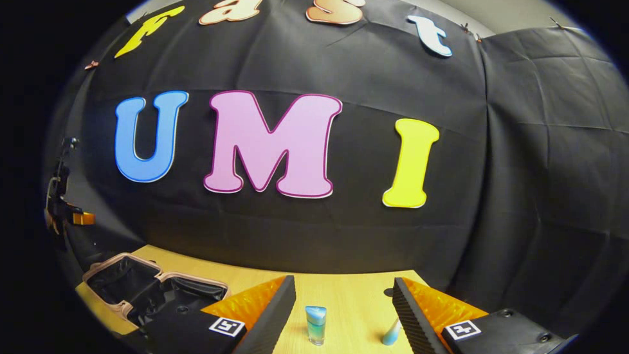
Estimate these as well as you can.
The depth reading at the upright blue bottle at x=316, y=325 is 10.5 inches.
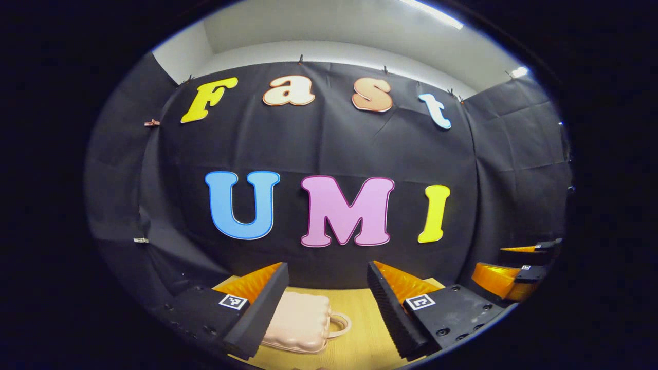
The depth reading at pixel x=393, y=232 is 23.9 inches.
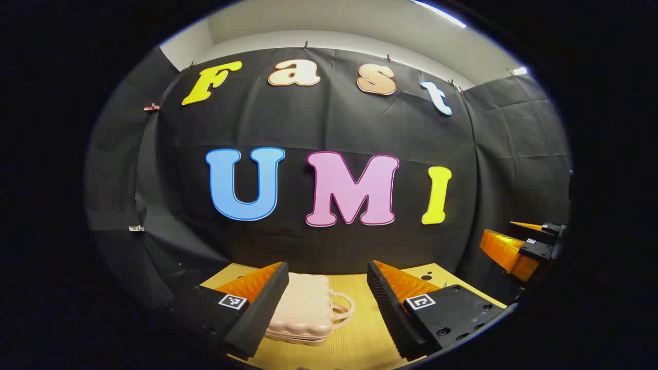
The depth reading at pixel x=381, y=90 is 24.7 inches.
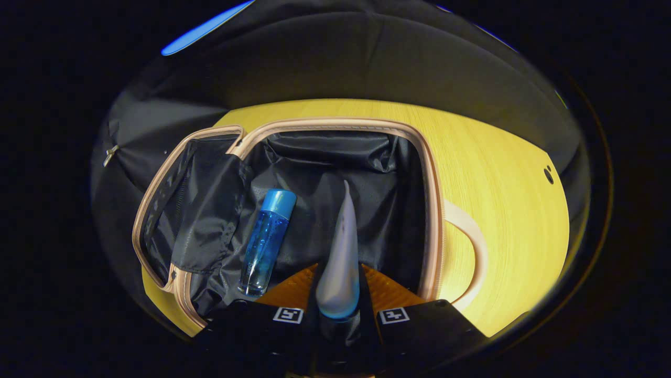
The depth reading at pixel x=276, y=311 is 2.3 inches.
